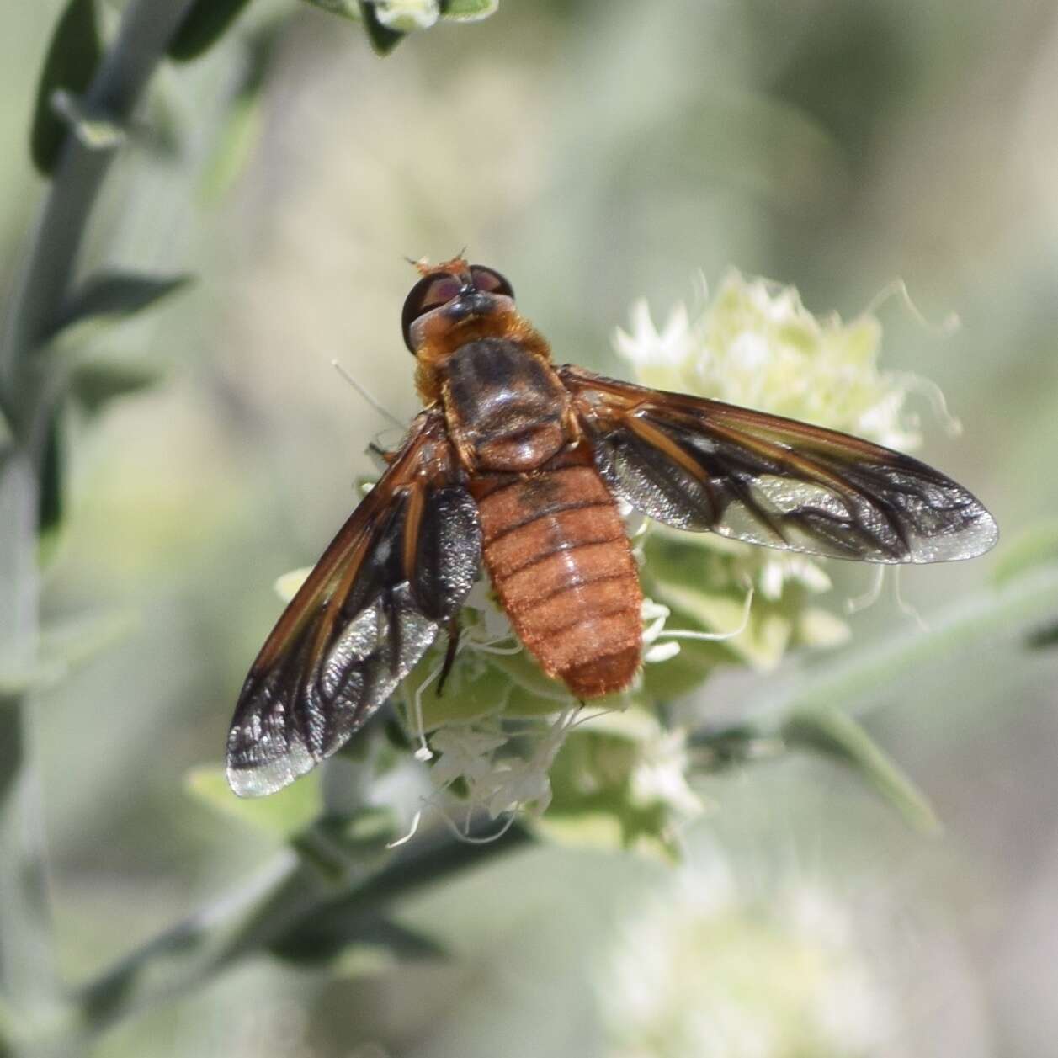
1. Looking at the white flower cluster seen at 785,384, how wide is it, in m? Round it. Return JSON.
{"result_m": 0.01}
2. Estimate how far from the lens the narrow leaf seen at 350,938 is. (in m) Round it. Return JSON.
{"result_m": 0.08}
